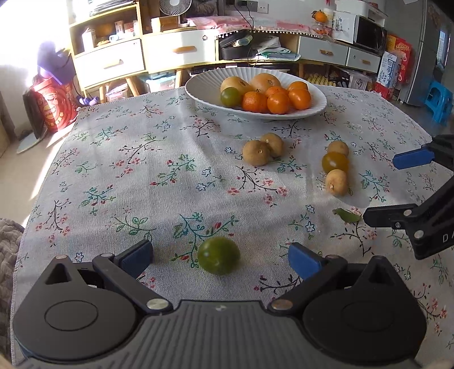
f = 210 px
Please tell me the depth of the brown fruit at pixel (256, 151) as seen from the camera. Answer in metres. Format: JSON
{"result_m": 0.201}
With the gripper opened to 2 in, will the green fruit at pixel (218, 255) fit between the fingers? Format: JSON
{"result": true}
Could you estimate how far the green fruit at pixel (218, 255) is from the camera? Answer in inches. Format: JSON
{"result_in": 5.0}
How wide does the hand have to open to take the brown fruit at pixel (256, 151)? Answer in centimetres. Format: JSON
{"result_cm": 2.7}
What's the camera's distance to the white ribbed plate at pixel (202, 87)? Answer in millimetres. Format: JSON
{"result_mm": 293}
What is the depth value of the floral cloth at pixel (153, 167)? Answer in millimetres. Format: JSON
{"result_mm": 207}
